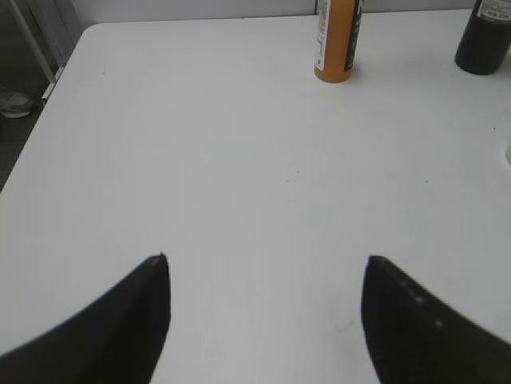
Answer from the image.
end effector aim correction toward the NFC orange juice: Right by 0.10 m; up by 0.06 m.
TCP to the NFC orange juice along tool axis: 0.42 m.
